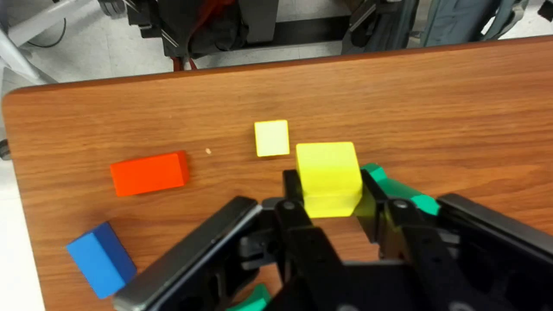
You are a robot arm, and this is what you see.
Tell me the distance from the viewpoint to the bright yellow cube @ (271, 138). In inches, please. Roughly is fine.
The depth is 11 inches.
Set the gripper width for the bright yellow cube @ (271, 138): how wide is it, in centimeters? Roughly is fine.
It measures about 3 centimeters.
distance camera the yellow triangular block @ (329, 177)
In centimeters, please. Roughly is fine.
16 centimeters or so.
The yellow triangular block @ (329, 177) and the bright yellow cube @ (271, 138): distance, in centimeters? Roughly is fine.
The distance is about 13 centimeters.
